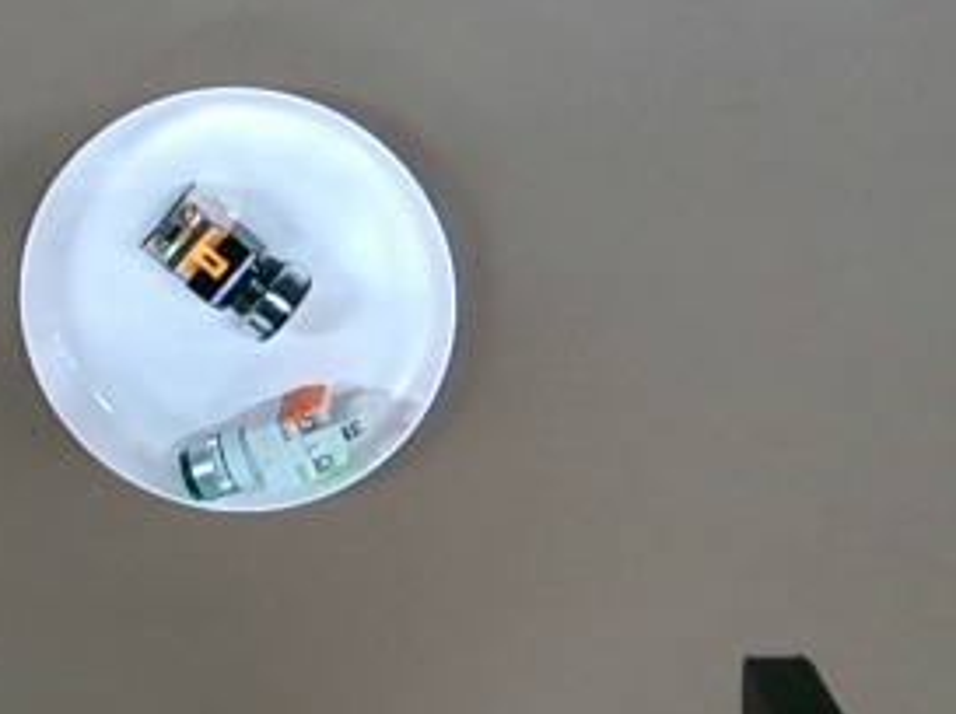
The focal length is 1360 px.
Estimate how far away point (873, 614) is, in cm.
61.4
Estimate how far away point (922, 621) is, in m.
0.615
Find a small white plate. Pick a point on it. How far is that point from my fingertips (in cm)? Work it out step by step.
Where the fingertips would meet: pixel (343, 688), depth ≈ 16.4 cm
Small white plate: pixel (138, 365), depth ≈ 58.7 cm
Forward = object depth − fingertip depth = 58.7 − 16.4 = 42.3 cm
Right of the fingertips ≈ -11.6 cm
Down from the fingertips ≈ 1.4 cm
Distance = √(forward² + right² + down²) = √(42.3² + (-11.6)² + 1.4²) = 43.9 cm
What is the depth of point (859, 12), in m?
0.571
